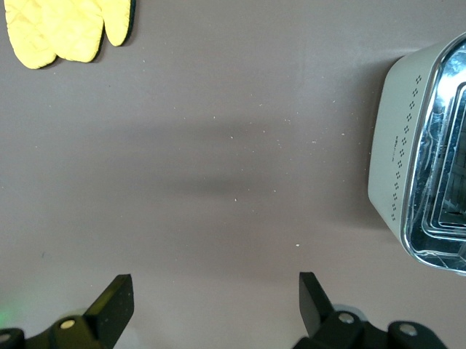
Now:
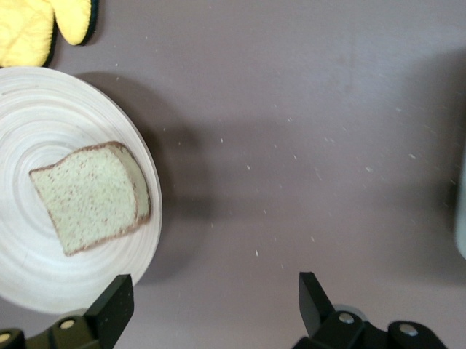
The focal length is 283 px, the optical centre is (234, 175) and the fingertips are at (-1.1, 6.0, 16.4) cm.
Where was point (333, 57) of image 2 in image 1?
[291, 63]
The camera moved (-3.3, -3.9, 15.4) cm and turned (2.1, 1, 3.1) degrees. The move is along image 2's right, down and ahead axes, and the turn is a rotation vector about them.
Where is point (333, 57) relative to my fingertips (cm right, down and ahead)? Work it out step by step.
Same point in image 1: (291, 63)
Lens distortion: small
With the camera's turn undone = (291, 63) rotated by (-2.1, -1, -3.1) degrees = (279, 72)
Parallax in x = 279 - 333 = -54 px
Pixels from centre = 279 - 234 = 45 px
Depth = (focal length · move right - pixels from centre · move ahead) / parallax = (283 · (-3.3) - 45 · 15.4) / (-54) = (-933.9 - 693) / (-54) = -1626.9 / (-54) = 30.1 cm
Right of the camera ≈ 10.6 cm
Down from the camera ≈ -12.8 cm
From the fingertips = (right, down, depth) - fingertips = (10.6, -12.8, 30.1) - (-1.1, 6.0, 16.4) = (11.7, -18.8, 13.7) cm
Is that point where the fingertips would close? no
